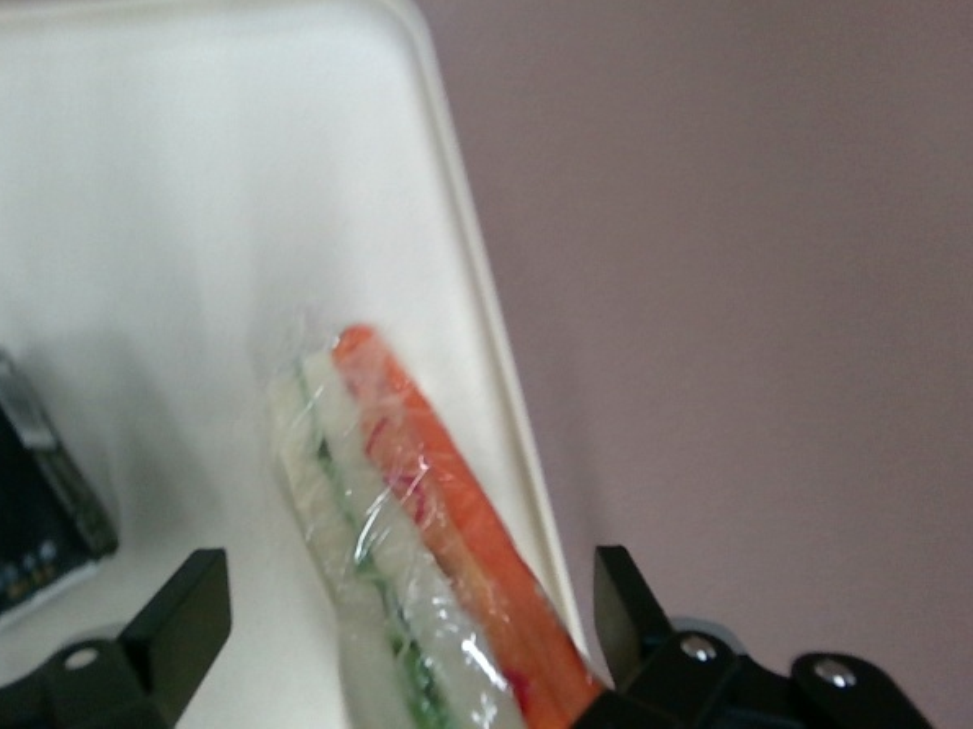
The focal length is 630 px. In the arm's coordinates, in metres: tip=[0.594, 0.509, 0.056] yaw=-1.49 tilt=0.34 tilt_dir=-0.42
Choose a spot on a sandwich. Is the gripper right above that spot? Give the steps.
Sandwich: at (401, 518)
Spot straight below the gripper: (406, 534)
Gap right in the picture ≈ -0.001 m
Gap up in the picture ≈ 0.004 m
Picture right, in the arm's axes = (cos(yaw), sin(yaw)) = (cos(-1.49), sin(-1.49)) = (0.081, -0.997)
Picture up, in the arm's axes = (-sin(yaw), cos(yaw)) = (0.997, 0.081)
Move = gap right × picture right + gap up × picture up = -0.001 × (0.081, -0.997) + 0.004 × (0.997, 0.081) = (0.004, 0.001) m
Goal = tip + move = (0.594, 0.509) + (0.004, 0.001) = (0.598, 0.510) m
Length of the move = √(0.004² + 0.001²) = 0.004 m
Lined up (within 0.02 m)? 0.004 < 0.02, so yes
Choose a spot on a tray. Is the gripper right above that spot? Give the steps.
Tray: at (172, 190)
Spot straight below the gripper: (406, 534)
Gap right in the picture ≈ -0.081 m
Gap up in the picture ≈ 0.118 m
Picture right, in the arm's axes = (cos(yaw), sin(yaw)) = (cos(-1.49), sin(-1.49)) = (0.081, -0.997)
Picture up, in the arm's axes = (-sin(yaw), cos(yaw)) = (0.997, 0.081)
Move = gap right × picture right + gap up × picture up = -0.081 × (0.081, -0.997) + 0.118 × (0.997, 0.081) = (0.111, 0.090) m
Goal = tip + move = (0.594, 0.509) + (0.111, 0.090) = (0.705, 0.599) m
Length of the move = √(0.111² + 0.090²) = 0.143 m
Lined up (within 0.02 m)? 0.143 ≥ 0.02, so no
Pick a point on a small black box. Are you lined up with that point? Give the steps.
Small black box: at (0, 486)
Spot straight below the gripper: (406, 534)
Gap right in the picture ≈ -0.114 m
Gap up in the picture ≈ 0.016 m
Picture right, in the arm's axes = (cos(yaw), sin(yaw)) = (cos(-1.49), sin(-1.49)) = (0.081, -0.997)
Picture up, in the arm's axes = (-sin(yaw), cos(yaw)) = (0.997, 0.081)
Move = gap right × picture right + gap up × picture up = -0.114 × (0.081, -0.997) + 0.016 × (0.997, 0.081) = (0.007, 0.115) m
Goal = tip + move = (0.594, 0.509) + (0.007, 0.115) = (0.601, 0.624) m
Length of the move = √(0.007² + 0.115²) = 0.115 m
Lined up (within 0.02 m)? 0.115 ≥ 0.02, so no
